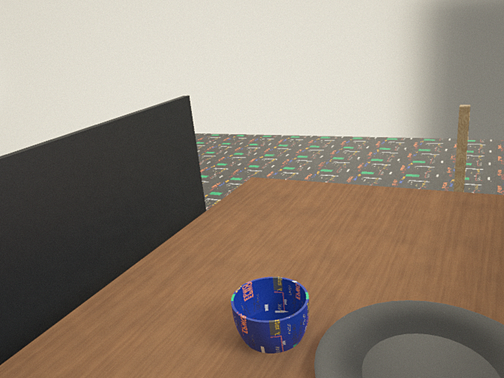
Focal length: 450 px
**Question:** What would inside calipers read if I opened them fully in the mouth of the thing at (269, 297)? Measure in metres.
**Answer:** 0.100 metres

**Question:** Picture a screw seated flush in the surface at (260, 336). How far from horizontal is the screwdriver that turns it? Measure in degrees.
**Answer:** 5 degrees

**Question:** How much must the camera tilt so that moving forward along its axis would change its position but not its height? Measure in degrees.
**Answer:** 21 degrees

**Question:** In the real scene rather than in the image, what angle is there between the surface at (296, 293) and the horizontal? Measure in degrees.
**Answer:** 87 degrees

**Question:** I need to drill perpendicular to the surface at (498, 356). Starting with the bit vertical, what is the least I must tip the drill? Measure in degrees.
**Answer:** 17 degrees

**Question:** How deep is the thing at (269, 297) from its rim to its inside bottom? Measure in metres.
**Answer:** 0.051 metres

